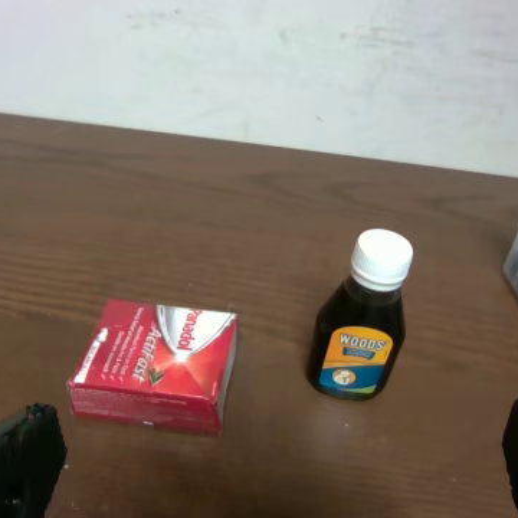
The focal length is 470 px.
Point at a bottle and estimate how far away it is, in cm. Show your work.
Location: (360, 331)
Edge pixels: (326, 304), (403, 324)
Apparent span = √((403 − 326)² + (324 − 304)²) = 80 px
True span ≈ 4.5 cm
Depth = focal length × true span / apparent span = 470 × 4.5 / 80 = 26.4 cm
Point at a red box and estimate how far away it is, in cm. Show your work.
Location: (151, 374)
Edge pixels: (86, 355), (228, 374)
Apparent span = √((228 − 86)² + (374 − 355)²) = 143 px
True span ≈ 8.3 cm
Depth = focal length × true span / apparent span = 470 × 8.3 / 143 = 27.3 cm
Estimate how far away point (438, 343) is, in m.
0.351
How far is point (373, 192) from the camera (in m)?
0.536
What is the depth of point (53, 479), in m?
0.094
